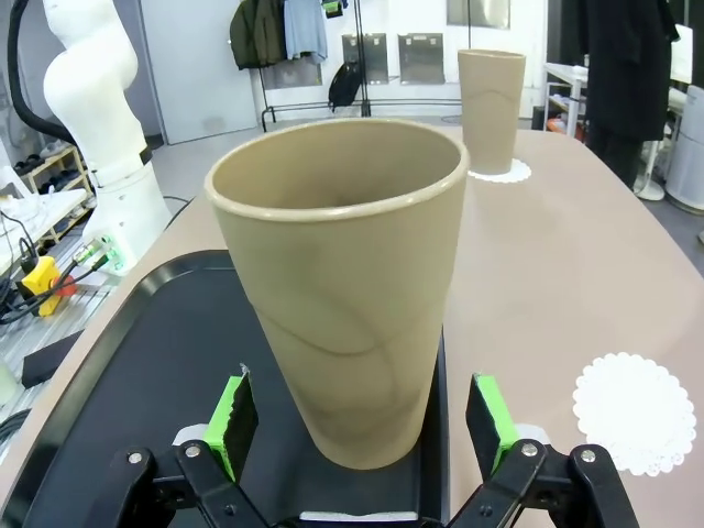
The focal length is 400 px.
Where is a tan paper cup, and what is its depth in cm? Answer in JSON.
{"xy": [338, 213], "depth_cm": 9.2}
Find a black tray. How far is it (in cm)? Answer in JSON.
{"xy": [152, 376], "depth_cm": 25.7}
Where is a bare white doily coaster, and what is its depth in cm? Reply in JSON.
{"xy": [634, 409], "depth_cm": 20.2}
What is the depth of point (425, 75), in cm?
341.6
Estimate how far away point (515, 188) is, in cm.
45.0
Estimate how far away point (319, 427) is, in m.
0.177
